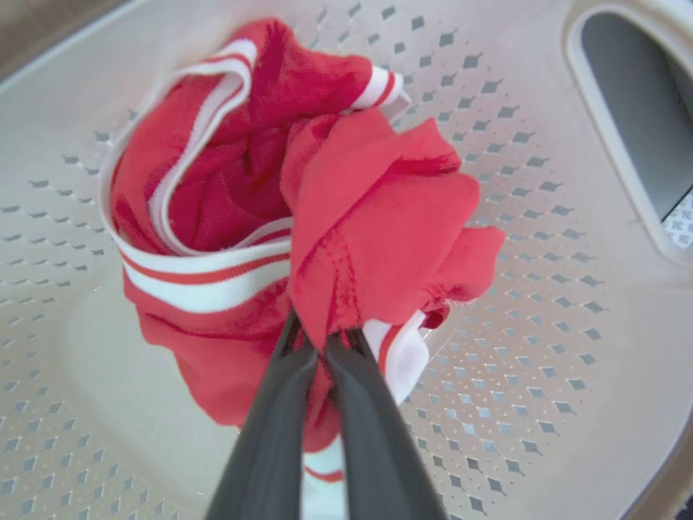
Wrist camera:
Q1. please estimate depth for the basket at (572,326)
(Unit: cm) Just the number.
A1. 18.2

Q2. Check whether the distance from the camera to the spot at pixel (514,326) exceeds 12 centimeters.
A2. Yes

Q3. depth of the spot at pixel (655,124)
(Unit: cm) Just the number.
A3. 32.7

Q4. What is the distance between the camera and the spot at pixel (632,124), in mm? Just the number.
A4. 325

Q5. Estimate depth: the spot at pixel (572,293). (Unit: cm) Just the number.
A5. 18.1

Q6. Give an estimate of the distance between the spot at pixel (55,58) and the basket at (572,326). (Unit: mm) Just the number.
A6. 228

